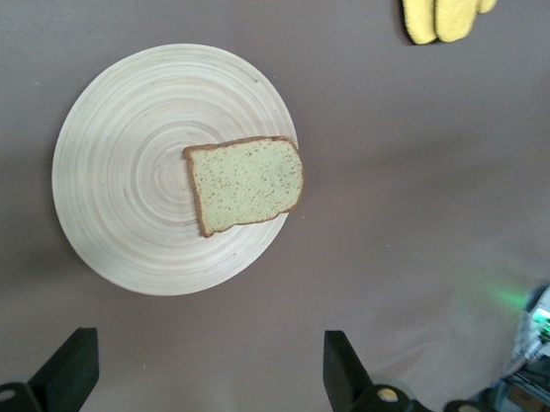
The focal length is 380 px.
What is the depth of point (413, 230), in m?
0.708
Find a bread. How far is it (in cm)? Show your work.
Position in the image: (244, 185)
Edge pixels: (192, 193), (303, 169)
Size in the image = sqrt((303 - 192)^2 + (193 - 169)^2) = 114 px
Real size: about 14.3 cm
Depth = focal length * real size / size in the image = 380 * 14.3 / 114 = 47.7 cm
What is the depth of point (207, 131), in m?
0.468
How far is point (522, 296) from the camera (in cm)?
98.1
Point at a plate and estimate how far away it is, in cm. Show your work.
Position in the image: (130, 179)
Edge pixels: (155, 294), (189, 43)
Size in the image = sqrt((189 - 155)^2 + (294 - 43)^2) = 253 px
Real size: about 29.7 cm
Depth = focal length * real size / size in the image = 380 * 29.7 / 253 = 44.6 cm
